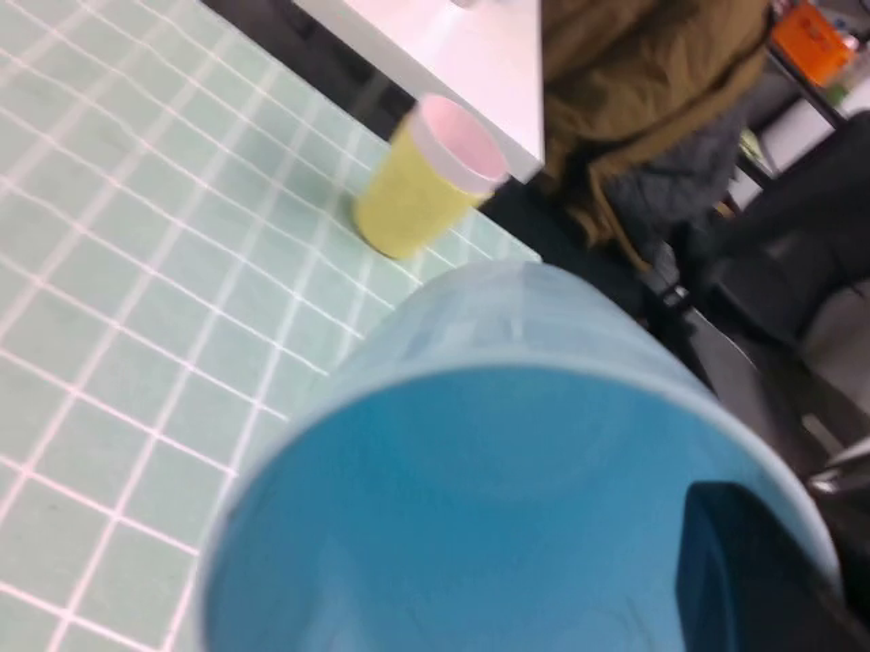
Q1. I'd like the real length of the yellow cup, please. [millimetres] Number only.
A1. 117

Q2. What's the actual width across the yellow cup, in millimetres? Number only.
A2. 66

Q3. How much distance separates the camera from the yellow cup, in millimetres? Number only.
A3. 536

